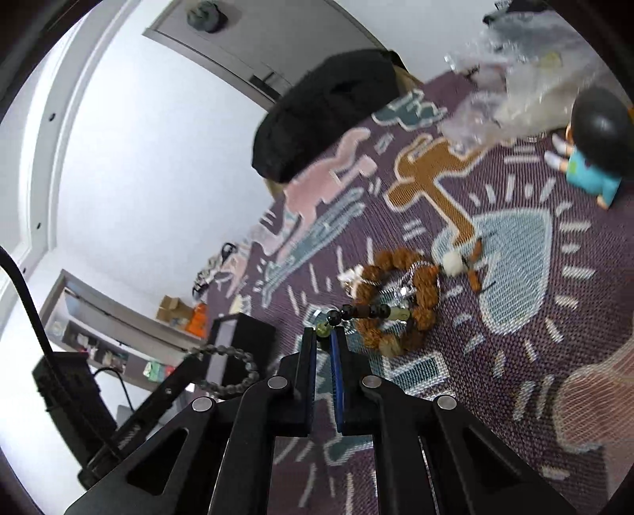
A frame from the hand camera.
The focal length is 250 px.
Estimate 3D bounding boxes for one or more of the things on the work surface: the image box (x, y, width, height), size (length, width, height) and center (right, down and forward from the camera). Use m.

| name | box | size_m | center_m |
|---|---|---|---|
| brown wooden bead bracelet | [355, 248, 85, 109] | [0.091, 0.075, 0.018] | [0.066, 0.036, 0.193] |

